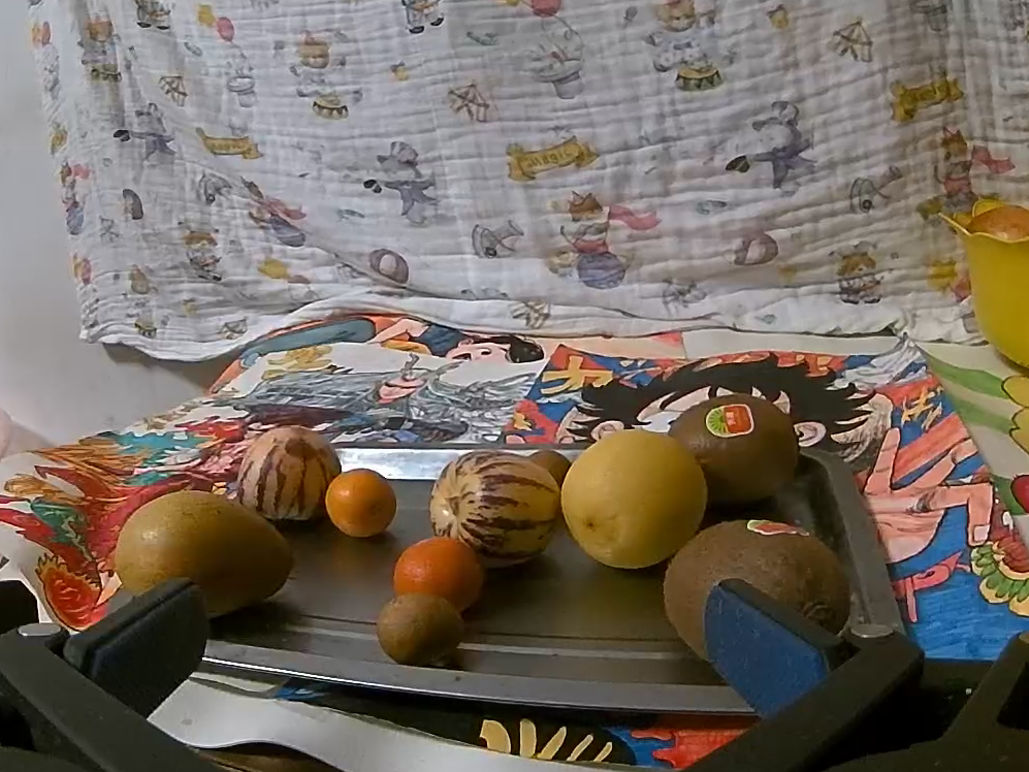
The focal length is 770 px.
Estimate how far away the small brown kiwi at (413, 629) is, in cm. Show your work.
Real size: about 3.0 cm
Opposite edges: (377, 629), (464, 629)
Apparent size = 464 - 377 = 87 px
Distance = focal length * real size / apparent size = 770 * 3.0 / 87 = 26.6 cm
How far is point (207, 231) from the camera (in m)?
0.73
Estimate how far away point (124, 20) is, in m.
0.69
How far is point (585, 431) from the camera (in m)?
0.45
